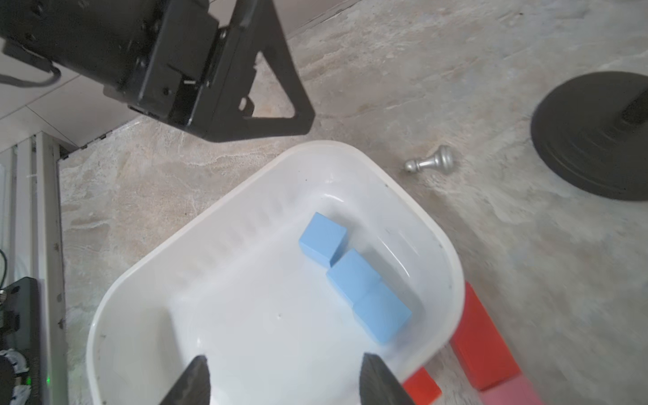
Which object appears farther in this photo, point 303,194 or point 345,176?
point 303,194

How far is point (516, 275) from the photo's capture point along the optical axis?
0.849 feet

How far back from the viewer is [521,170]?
0.29m

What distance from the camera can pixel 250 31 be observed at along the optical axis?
12.3cm

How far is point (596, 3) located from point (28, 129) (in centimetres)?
72.7

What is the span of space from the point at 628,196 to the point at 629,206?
0.01m

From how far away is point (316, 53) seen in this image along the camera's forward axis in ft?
1.27

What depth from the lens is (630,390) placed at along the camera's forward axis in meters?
0.23

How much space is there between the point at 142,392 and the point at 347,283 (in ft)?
0.58

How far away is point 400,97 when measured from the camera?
0.34 meters

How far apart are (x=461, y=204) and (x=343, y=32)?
10.06 inches

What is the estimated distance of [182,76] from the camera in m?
0.12

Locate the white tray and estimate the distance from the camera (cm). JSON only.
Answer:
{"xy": [127, 296], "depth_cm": 22.4}

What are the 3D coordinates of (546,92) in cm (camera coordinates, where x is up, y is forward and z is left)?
(10.0, 32.3, -21.3)

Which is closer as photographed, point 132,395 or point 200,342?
point 132,395

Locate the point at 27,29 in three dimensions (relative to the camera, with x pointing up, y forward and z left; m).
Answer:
(0.059, 0.096, 0.109)

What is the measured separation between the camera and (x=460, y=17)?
0.38 metres

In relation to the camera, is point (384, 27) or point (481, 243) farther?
point (384, 27)
